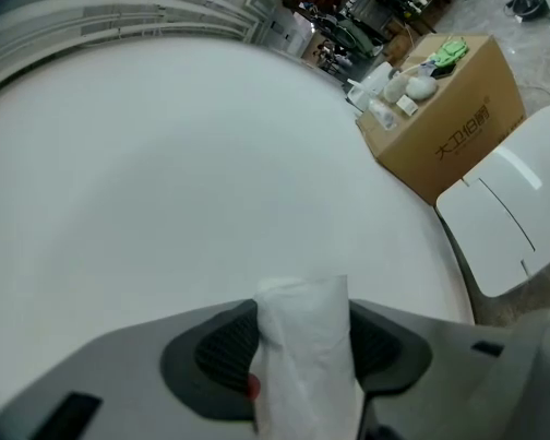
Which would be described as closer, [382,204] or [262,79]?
[382,204]

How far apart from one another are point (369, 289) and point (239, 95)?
2.135 ft

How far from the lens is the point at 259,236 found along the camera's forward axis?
22.8cm

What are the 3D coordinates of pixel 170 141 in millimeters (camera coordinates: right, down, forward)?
(-188, -138, 257)

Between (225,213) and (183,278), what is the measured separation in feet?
0.329

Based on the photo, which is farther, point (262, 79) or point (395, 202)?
point (262, 79)

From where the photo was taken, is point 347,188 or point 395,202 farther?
point 395,202

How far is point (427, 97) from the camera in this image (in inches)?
16.74

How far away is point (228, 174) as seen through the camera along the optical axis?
0.268 meters

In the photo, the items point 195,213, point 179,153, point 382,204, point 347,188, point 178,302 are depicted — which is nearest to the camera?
point 178,302

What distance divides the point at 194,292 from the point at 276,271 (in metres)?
0.101

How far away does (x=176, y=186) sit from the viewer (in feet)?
0.714

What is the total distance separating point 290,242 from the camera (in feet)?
0.796

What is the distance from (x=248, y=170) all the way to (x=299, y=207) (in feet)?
0.373

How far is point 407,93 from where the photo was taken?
0.515 m

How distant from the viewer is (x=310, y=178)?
354 millimetres

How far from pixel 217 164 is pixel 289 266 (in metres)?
0.204

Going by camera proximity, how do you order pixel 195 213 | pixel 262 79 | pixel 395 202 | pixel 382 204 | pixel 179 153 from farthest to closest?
1. pixel 262 79
2. pixel 395 202
3. pixel 382 204
4. pixel 179 153
5. pixel 195 213

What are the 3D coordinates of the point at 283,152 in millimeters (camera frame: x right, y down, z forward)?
(17, -159, 369)

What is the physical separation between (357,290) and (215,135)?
1.290 feet

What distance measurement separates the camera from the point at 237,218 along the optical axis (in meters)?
0.230

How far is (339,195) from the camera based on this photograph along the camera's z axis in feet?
1.202

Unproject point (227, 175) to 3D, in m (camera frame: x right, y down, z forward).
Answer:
(-0.079, -0.073, 0.265)
